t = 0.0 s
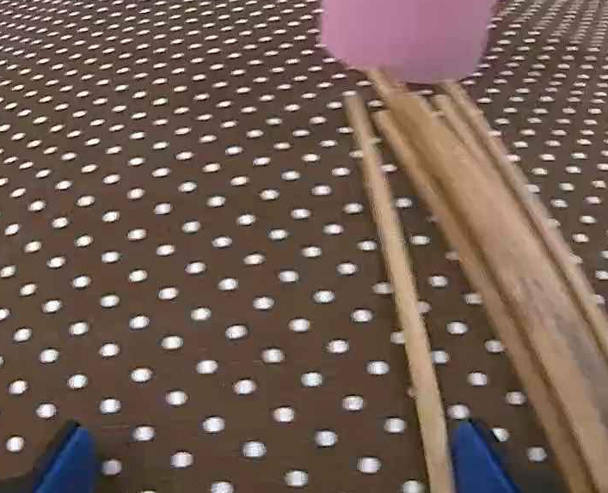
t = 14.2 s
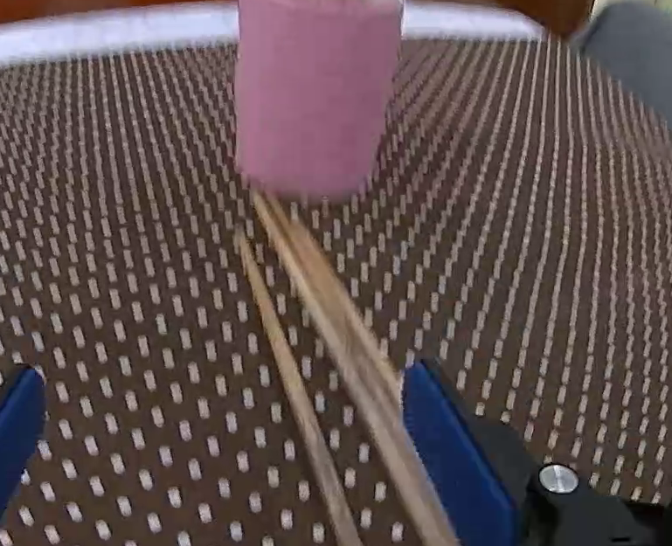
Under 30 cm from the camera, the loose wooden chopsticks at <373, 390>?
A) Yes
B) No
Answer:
A
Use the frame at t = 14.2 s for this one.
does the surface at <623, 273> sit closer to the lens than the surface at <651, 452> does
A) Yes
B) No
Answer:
B
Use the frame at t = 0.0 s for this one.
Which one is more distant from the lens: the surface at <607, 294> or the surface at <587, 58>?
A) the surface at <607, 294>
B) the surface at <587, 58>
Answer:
B
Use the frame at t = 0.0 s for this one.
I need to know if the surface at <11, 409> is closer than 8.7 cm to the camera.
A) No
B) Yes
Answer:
A
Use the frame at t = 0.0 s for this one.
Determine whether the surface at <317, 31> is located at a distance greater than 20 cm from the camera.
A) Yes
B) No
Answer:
A
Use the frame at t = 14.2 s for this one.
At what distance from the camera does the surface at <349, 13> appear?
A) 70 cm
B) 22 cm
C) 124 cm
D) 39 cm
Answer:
B
